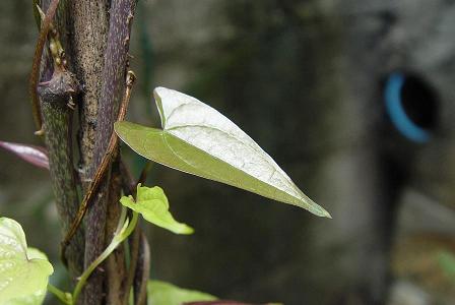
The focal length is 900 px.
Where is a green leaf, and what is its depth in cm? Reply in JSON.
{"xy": [210, 148], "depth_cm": 33.4}
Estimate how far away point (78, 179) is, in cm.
38.3
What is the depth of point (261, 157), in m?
0.33
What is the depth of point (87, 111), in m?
0.37
